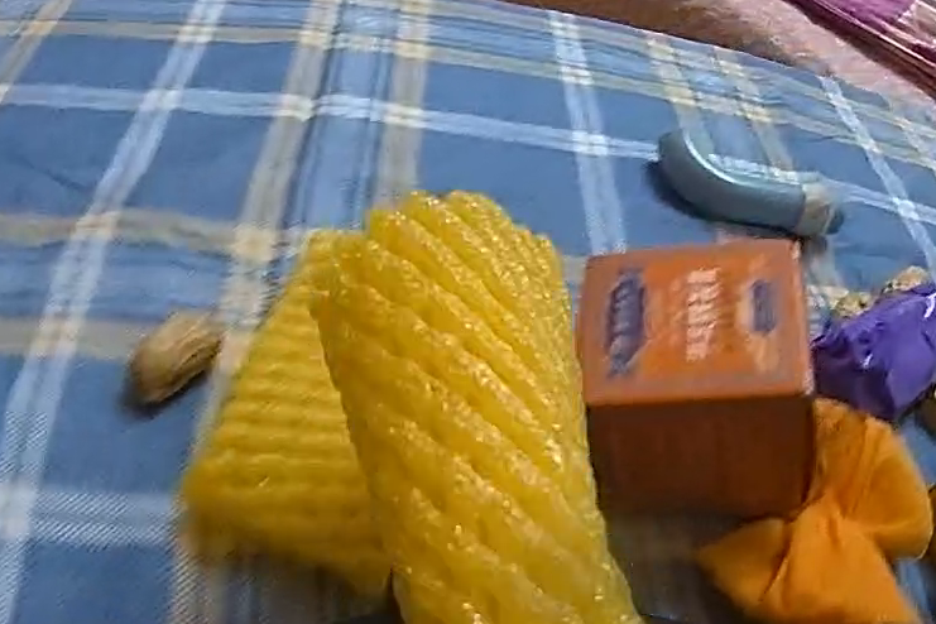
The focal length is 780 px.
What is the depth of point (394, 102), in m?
0.257
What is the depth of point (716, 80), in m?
0.334
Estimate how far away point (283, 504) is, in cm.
14.3
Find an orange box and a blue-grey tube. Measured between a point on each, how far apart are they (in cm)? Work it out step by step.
Orange box: at (696, 351), depth ≈ 14.8 cm
Blue-grey tube: at (801, 209), depth ≈ 26.0 cm
Gap in the image plane ≈ 8.3 cm
Depth gap = 26.0 − 14.8 = 11.2 cm
Distance = √(gap in the image plane² + depth gap²) = √(8.3² + 11.2²) = 13.9 cm
